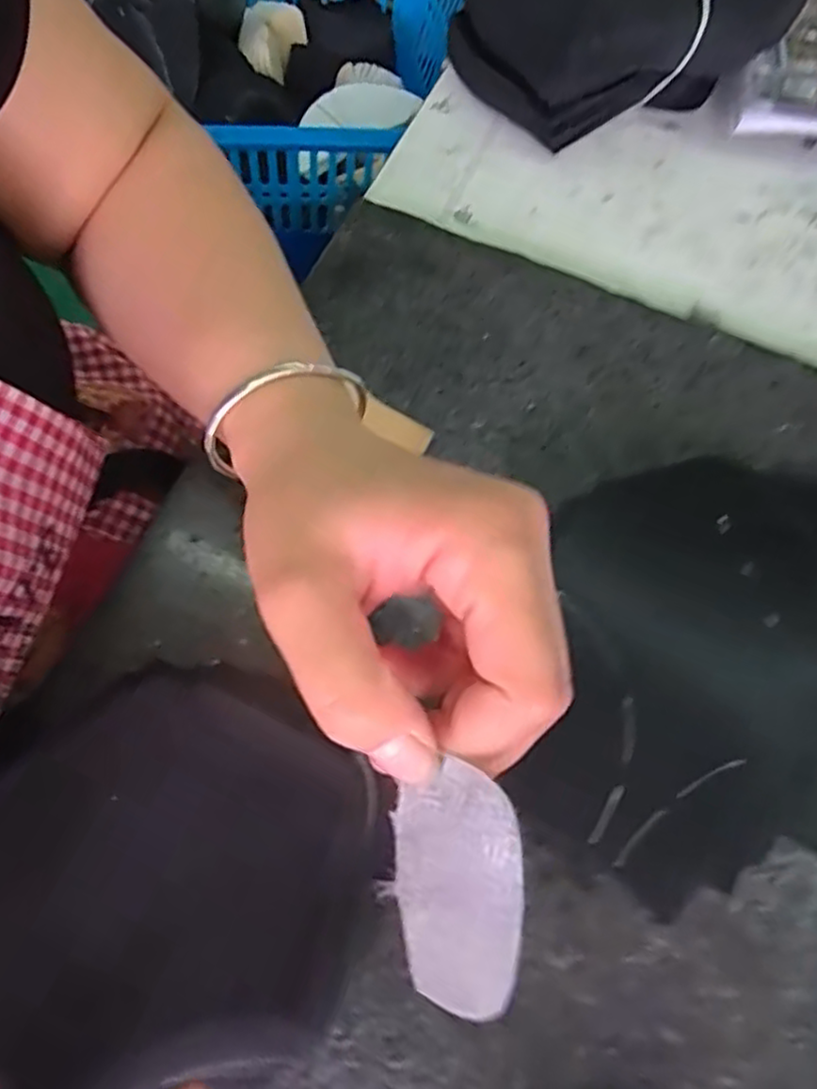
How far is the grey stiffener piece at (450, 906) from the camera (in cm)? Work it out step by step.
Edge pixels: (456, 758), (463, 1020)
Actual span ≈ 6.5 cm
Apparent span = √((463 − 456)² + (1020 − 758)²) = 262 px
Focal length ≈ 690 px
Distance from the camera = focal length × actual span / apparent span = 690 × 6.5 / 262 = 17.1 cm
